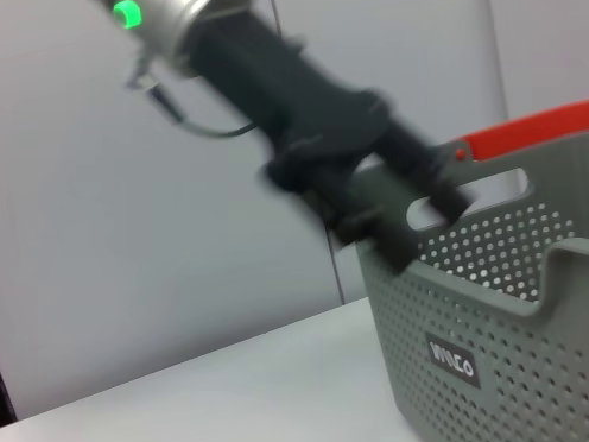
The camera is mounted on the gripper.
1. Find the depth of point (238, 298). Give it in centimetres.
82.2 cm
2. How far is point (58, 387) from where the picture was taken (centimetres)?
78.5 cm
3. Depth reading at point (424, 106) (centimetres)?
84.5 cm
